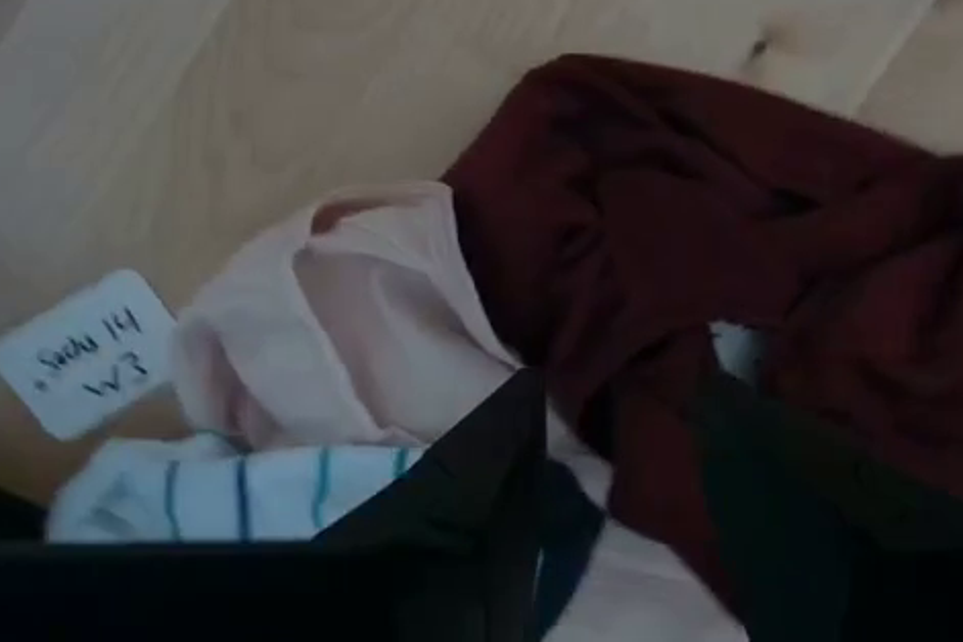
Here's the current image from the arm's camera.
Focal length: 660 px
Please check if the small white label @ x=86, y=350's width goes beyond 0.021 m. Return a boolean.

True

If you measured straight from the small white label @ x=86, y=350 to the striped sock @ x=227, y=489 with a ruler, what would you get?

~0.08 m

Which is closer: the small white label @ x=86, y=350, the striped sock @ x=227, y=489?

The striped sock is closest.

how big is the small white label @ x=86, y=350 lengthwise

About 0.05 m, I think.

In three-dimensional space, how far apart are the maroon garment @ x=640, y=426 and the pink garment @ x=373, y=315?

They're about 0.08 m apart.

